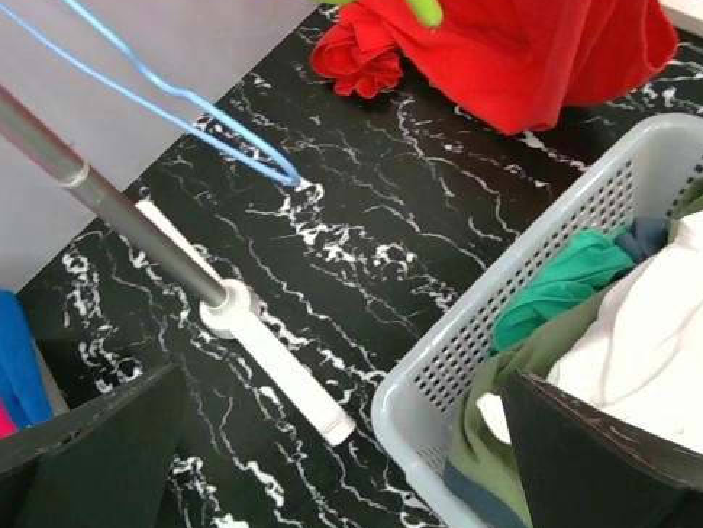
Sharing only one half of the picture, right or left, which half would mostly show the basket located at (x=668, y=151)? right
If each half of the frame held a separate inventory, which half's inventory, right or left, would contain the basket located at (x=668, y=151)? right
If this photo were flipped top-to-bottom, on which side would the red cloth located at (x=574, y=47) appear, left or right? right
